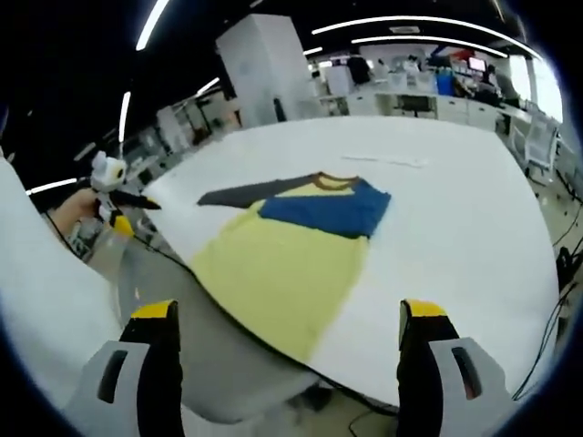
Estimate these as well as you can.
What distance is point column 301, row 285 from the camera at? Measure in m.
0.313

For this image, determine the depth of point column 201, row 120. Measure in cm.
476.4

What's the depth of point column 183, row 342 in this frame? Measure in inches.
11.0

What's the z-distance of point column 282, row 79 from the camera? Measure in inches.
95.6

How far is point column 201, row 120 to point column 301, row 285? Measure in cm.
595.8

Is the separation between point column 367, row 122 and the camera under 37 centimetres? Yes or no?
No

